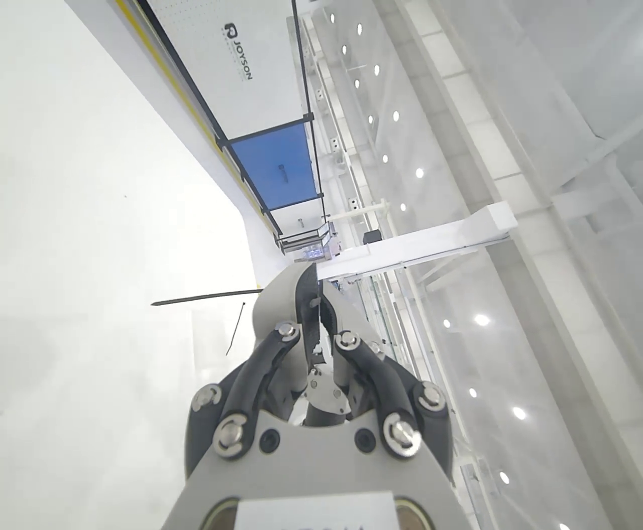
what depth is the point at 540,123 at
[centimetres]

Roughly 265.0cm from the viewpoint.

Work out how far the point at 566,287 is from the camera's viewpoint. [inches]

I'd estimate 100.9in.

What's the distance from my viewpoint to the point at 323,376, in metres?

Roughly 0.333m from the viewpoint.

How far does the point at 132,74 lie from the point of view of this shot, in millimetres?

It's 1132mm away.

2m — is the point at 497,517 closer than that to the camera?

No.

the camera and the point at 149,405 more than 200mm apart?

Yes.

